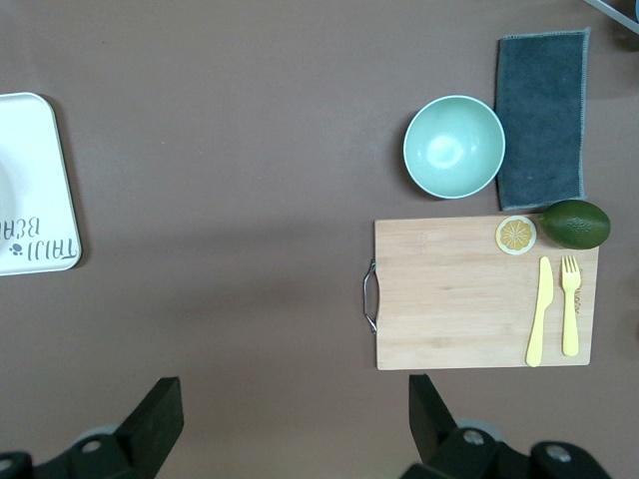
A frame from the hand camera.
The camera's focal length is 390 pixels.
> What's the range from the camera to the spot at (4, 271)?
Maybe 0.602 m.
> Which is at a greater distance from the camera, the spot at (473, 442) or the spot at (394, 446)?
Farther: the spot at (394, 446)
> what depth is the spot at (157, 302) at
Depth: 0.608 m.
